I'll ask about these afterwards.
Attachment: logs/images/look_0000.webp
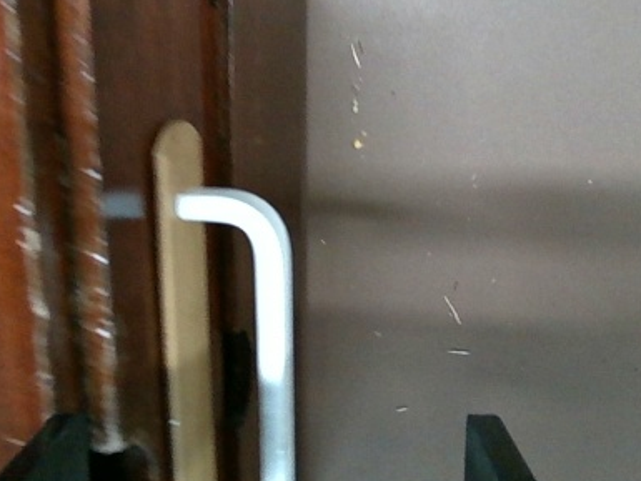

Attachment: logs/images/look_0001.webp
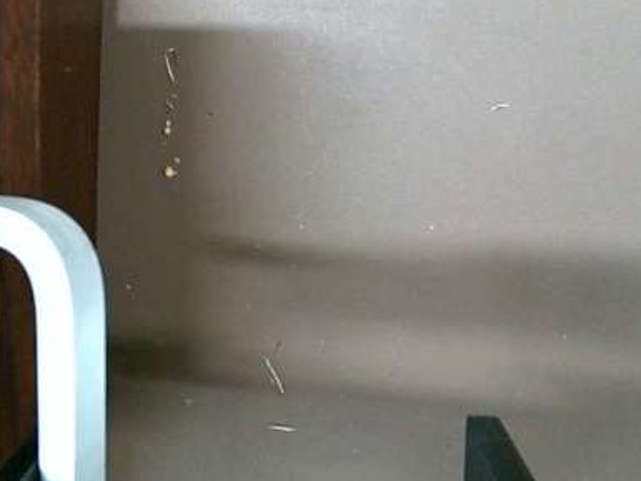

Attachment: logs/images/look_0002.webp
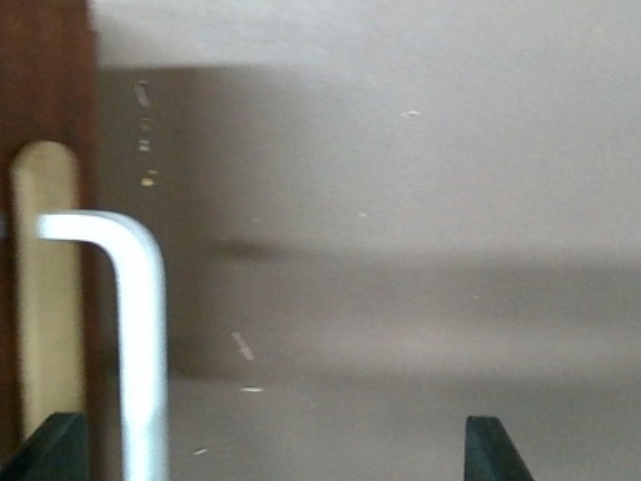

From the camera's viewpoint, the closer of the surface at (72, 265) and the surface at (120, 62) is the surface at (72, 265).
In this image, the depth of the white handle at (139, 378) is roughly 0.179 metres.
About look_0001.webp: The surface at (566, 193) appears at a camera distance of 0.256 metres.
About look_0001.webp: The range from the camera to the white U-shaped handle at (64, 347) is 0.122 metres.
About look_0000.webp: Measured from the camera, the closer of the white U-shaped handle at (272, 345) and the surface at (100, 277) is the surface at (100, 277).
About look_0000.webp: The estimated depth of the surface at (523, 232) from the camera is 0.327 metres.
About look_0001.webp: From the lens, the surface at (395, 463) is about 0.289 metres away.
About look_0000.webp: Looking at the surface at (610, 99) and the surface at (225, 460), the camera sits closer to the surface at (225, 460).
